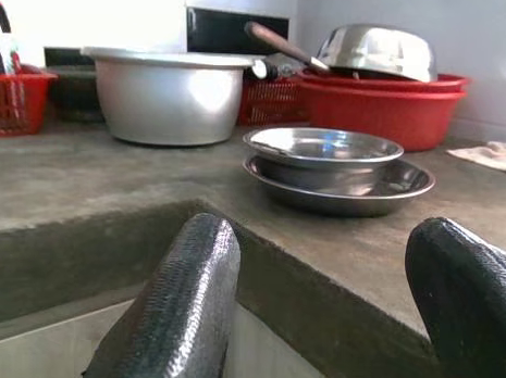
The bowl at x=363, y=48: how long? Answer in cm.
about 16.9 cm

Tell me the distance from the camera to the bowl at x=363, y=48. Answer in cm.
about 66.3 cm

